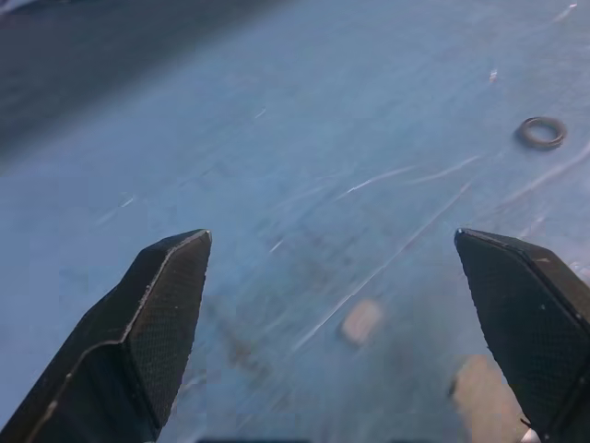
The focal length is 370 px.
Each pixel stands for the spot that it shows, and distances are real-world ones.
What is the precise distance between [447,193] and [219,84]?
6.39 inches

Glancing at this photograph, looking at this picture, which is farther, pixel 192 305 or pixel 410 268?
pixel 410 268

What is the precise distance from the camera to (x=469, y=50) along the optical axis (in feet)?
0.724

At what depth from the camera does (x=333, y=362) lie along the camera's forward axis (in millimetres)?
128

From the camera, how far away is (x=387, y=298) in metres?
0.138

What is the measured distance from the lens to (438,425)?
4.41 inches

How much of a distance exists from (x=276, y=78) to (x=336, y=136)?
0.070 meters

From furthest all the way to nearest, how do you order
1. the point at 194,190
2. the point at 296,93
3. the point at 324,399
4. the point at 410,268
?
the point at 296,93
the point at 194,190
the point at 410,268
the point at 324,399

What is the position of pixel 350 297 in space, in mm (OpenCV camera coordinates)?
(22, 29, 141)

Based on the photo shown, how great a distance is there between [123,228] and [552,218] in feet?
0.631

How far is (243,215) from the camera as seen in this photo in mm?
172

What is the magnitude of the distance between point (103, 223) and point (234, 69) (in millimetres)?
136

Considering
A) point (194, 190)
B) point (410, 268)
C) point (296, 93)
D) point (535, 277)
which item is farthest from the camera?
point (296, 93)

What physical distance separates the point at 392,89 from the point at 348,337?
5.74 inches

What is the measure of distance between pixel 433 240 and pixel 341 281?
0.042 meters

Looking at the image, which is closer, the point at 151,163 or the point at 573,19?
the point at 151,163

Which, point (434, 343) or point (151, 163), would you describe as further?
point (151, 163)

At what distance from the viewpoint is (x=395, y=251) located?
0.488ft

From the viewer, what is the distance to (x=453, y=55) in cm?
22.0

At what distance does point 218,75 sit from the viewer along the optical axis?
0.249 meters

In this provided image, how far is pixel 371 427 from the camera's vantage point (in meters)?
0.115

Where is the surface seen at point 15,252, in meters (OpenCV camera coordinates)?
(-0.143, 0.015, 0.184)

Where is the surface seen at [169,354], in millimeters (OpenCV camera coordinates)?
(-26, 27, 75)
